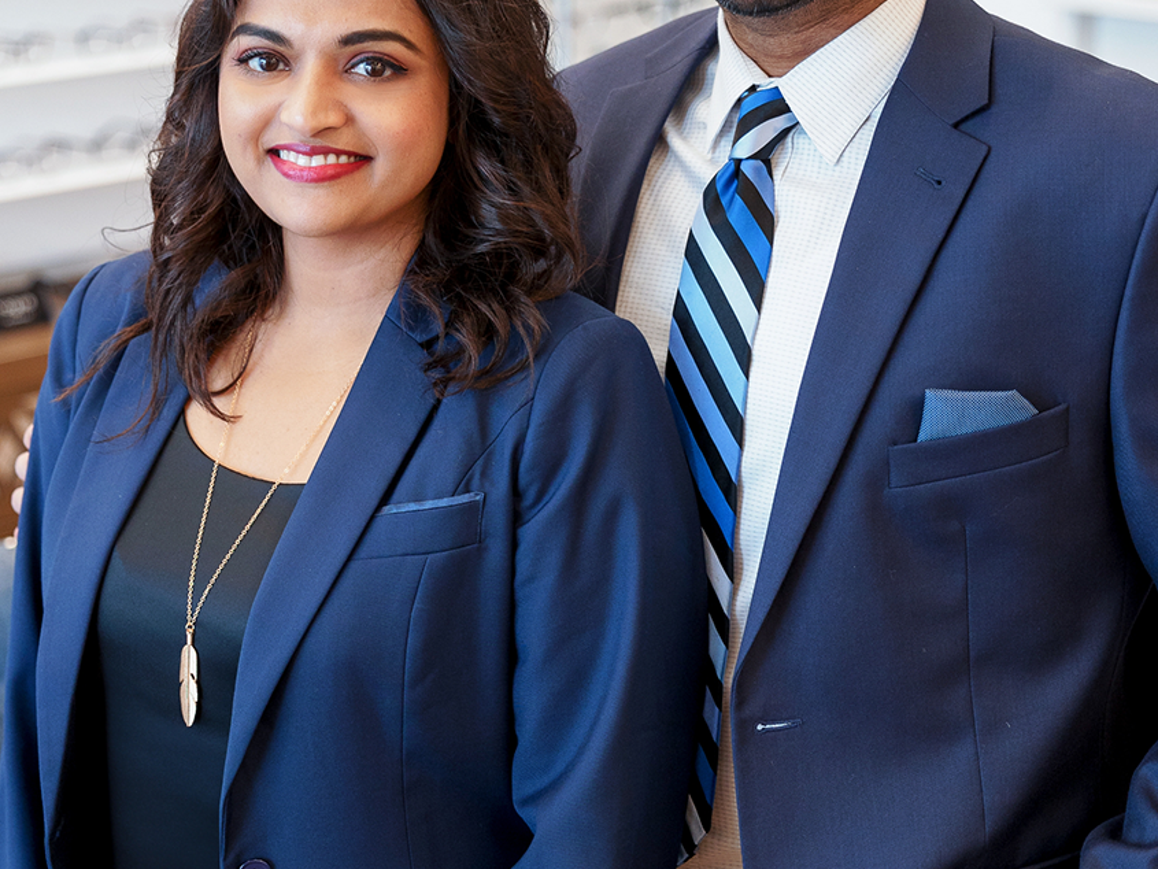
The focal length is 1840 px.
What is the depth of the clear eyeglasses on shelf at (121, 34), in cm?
410.9
